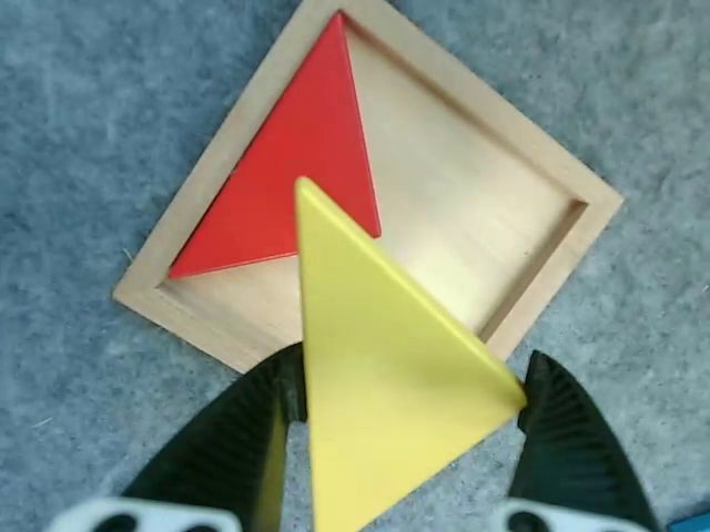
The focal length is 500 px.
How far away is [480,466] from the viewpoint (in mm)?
191

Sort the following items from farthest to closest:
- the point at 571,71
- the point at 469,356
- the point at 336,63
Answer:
the point at 571,71
the point at 336,63
the point at 469,356

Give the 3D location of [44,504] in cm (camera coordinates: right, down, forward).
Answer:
(-11.2, 8.3, 17.3)

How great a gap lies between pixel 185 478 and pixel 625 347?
0.167m

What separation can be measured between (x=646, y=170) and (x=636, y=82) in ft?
0.099

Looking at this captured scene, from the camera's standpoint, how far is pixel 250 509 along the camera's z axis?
0.254 feet

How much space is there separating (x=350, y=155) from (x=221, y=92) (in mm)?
45

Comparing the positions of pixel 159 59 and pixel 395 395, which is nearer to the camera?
pixel 395 395

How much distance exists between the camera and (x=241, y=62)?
0.507 ft

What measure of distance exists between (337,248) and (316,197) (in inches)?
0.43

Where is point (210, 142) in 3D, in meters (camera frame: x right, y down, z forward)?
(-0.050, -0.039, 0.158)

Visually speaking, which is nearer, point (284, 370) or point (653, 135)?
point (284, 370)

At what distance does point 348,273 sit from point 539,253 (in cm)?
9.6

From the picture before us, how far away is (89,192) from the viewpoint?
6.15 inches

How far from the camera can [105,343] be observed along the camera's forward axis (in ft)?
0.542

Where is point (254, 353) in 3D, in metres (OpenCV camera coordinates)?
(-0.038, 0.029, 0.165)

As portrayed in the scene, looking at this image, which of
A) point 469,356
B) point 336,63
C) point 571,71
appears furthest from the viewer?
point 571,71

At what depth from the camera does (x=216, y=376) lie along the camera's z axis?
0.172 m

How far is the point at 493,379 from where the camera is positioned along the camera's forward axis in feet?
0.359

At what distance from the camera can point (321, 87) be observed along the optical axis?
148 millimetres

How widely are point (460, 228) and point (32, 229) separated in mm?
137

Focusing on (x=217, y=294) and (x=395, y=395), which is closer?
(x=395, y=395)

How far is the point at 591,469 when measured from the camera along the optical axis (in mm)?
85
